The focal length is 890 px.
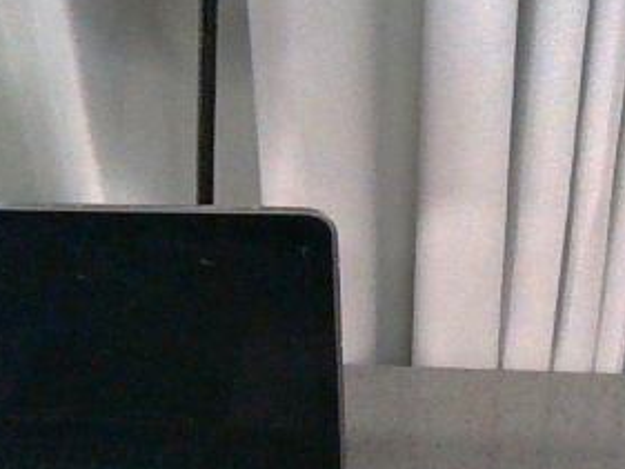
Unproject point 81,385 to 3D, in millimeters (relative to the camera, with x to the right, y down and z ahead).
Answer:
(-92, 61, 355)

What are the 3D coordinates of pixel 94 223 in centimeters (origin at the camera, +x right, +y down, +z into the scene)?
(-7.5, -0.3, 31.6)

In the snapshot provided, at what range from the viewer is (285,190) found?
0.576 metres

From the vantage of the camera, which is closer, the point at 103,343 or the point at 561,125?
the point at 103,343

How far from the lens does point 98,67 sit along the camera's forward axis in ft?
1.839

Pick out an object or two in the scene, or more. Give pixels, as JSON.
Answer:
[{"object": "laptop", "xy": [23, 458]}]

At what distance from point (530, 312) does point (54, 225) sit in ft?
1.184

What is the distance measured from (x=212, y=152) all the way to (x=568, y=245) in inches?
9.12

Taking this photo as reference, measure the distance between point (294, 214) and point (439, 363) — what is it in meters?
0.341

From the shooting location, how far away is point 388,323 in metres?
0.638

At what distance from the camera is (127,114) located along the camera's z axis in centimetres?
57.7

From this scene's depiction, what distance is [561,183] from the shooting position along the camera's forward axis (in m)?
0.539

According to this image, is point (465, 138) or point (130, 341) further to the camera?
point (465, 138)

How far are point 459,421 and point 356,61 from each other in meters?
0.230

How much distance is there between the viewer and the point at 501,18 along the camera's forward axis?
0.497 meters

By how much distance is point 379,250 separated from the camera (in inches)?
24.06

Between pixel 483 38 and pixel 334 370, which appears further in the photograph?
pixel 483 38

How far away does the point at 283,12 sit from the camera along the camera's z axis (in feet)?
1.727
